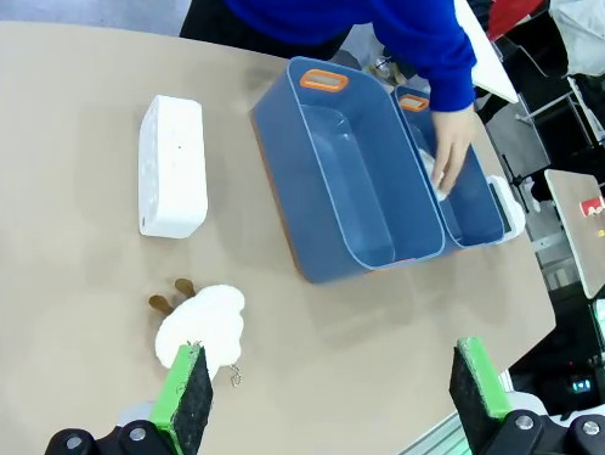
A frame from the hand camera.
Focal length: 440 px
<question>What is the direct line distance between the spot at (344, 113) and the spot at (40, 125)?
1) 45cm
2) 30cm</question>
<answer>1</answer>
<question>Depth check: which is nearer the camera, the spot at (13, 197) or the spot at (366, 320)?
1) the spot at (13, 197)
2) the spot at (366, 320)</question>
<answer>1</answer>
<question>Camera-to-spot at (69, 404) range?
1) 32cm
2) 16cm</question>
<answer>1</answer>
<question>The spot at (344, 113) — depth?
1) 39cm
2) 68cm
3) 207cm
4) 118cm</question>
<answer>2</answer>
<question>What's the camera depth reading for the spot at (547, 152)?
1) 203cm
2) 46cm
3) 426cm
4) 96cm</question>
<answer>3</answer>
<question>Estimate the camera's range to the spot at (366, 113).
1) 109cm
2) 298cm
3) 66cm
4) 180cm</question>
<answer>3</answer>
